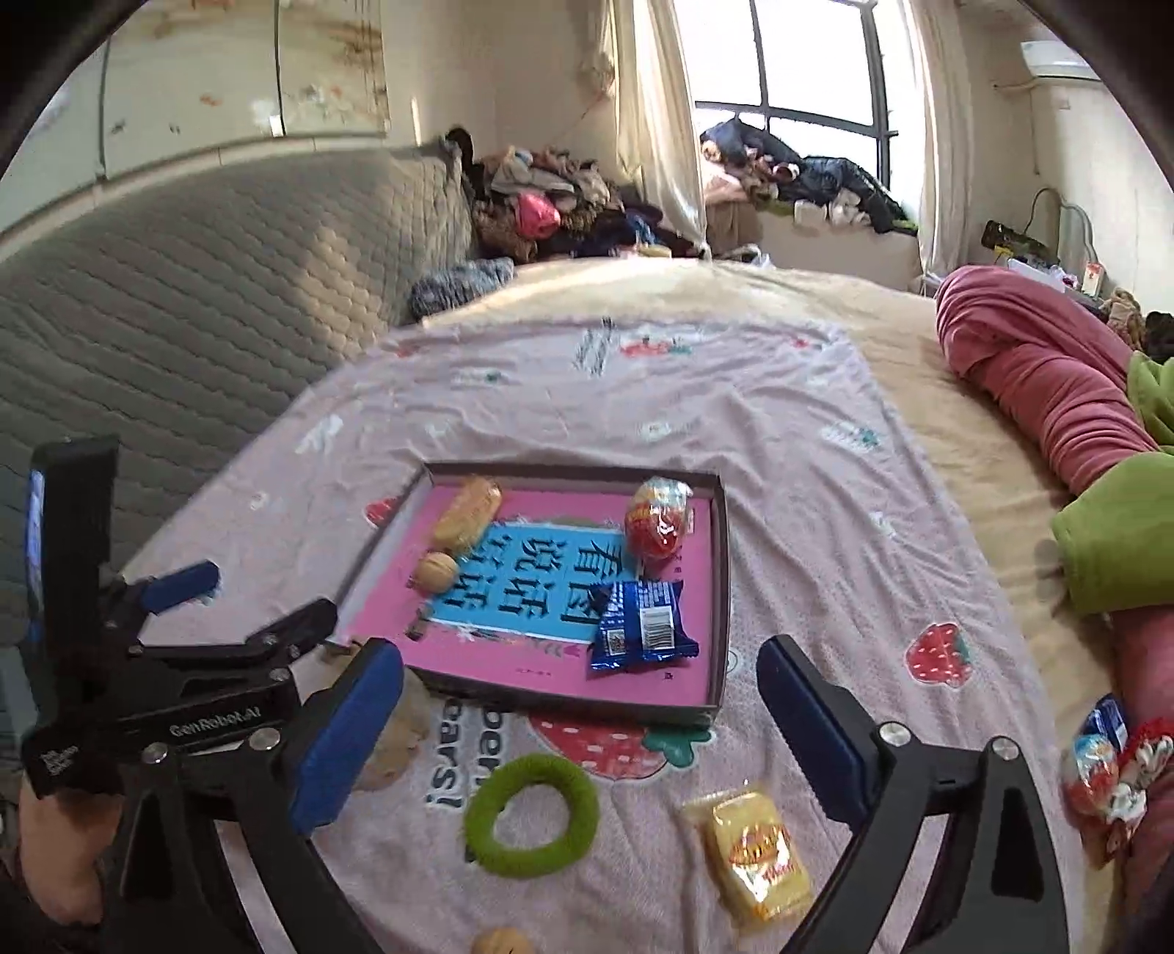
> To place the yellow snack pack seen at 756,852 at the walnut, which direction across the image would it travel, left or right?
left
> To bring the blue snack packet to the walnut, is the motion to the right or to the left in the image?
left
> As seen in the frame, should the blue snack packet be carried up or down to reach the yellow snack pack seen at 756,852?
down
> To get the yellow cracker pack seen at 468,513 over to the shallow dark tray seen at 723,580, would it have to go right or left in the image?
right
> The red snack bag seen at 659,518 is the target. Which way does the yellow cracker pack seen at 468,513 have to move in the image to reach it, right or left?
right
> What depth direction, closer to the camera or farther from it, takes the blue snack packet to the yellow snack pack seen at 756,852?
closer
